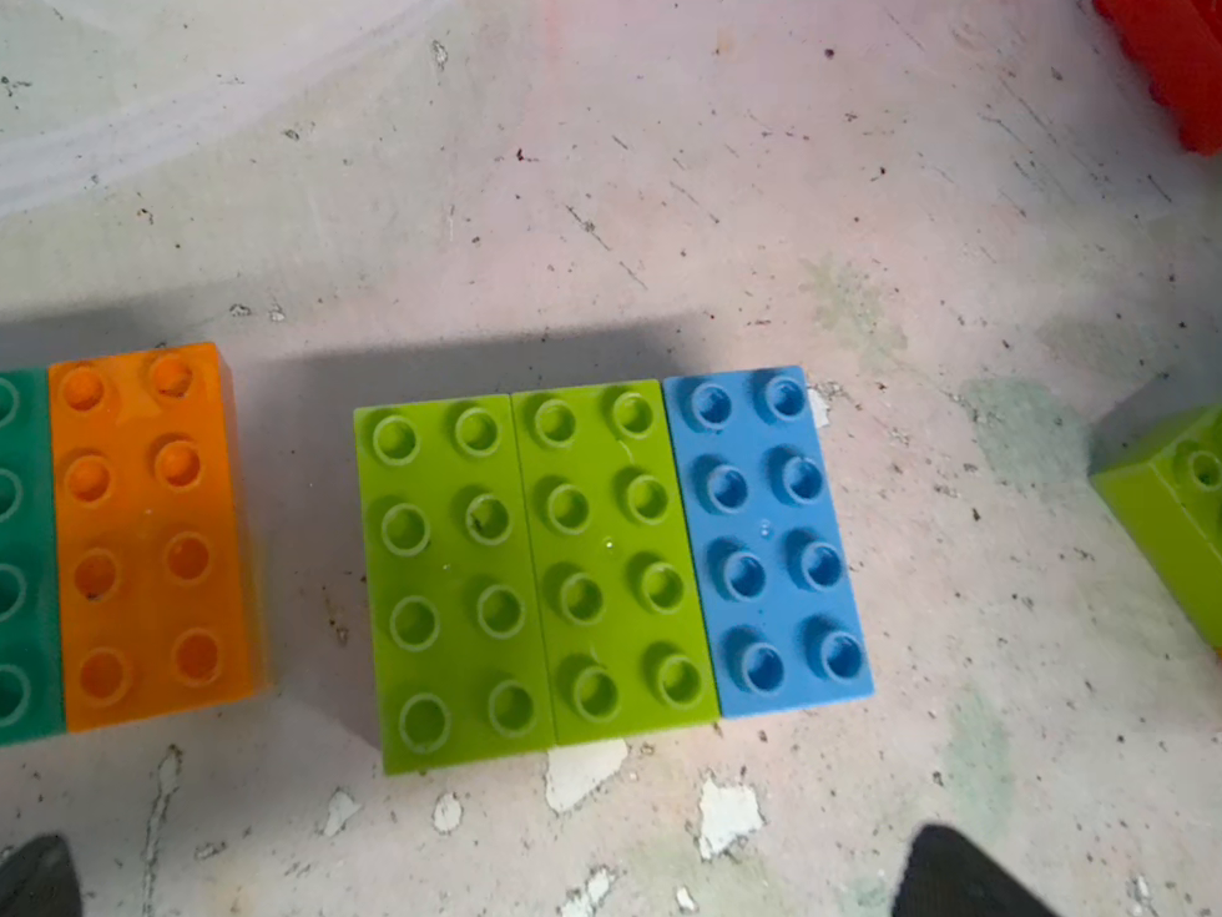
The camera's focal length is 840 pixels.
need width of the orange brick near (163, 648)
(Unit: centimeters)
3.3 cm.
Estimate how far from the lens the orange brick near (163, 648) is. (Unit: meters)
0.150 m.
